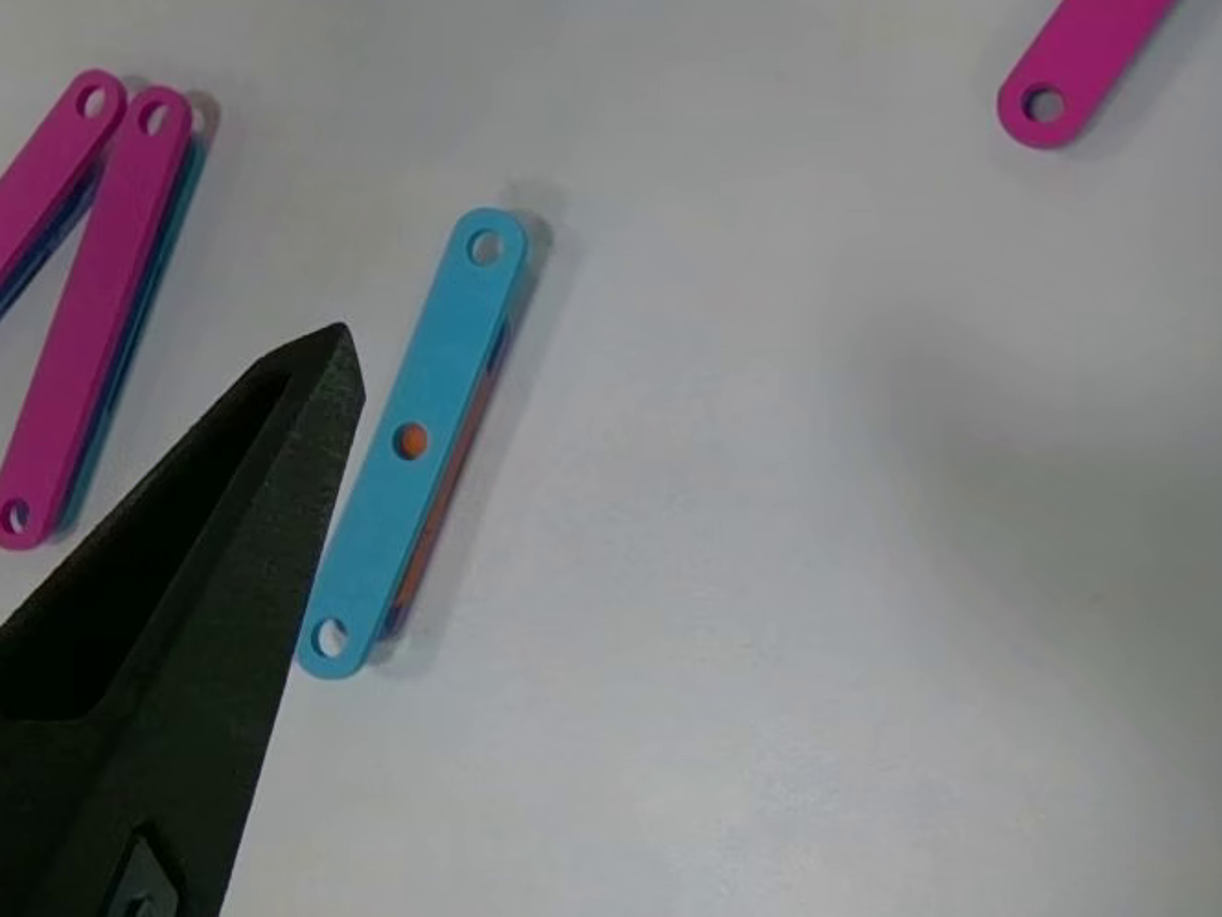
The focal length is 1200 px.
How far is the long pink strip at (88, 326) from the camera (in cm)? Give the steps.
Real size ≈ 12.8 cm
Opposite edges: (13, 548), (170, 90)
Size in the image = √((170 - 13)² + (548 - 90)²) = 484 px
Distance from the camera = focal length × real size / size in the image = 1200 × 12.8 / 484 = 31.7 cm
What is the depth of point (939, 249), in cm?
27.5
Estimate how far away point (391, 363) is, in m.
0.304
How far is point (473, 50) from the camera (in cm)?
31.3
